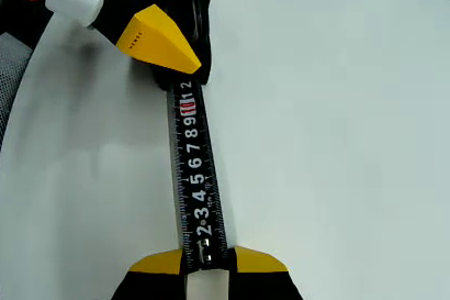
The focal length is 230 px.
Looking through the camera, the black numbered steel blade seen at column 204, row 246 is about 106 millimeters away.
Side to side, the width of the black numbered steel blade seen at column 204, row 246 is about 23 millimeters.
